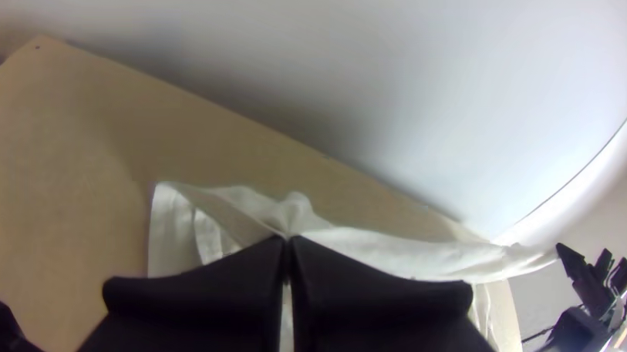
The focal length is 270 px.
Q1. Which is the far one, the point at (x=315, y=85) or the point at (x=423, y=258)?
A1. That would be the point at (x=315, y=85).

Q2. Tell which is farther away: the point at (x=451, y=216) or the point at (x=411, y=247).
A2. The point at (x=451, y=216) is deeper.

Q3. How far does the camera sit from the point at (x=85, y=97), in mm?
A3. Estimated at 180 millimetres.

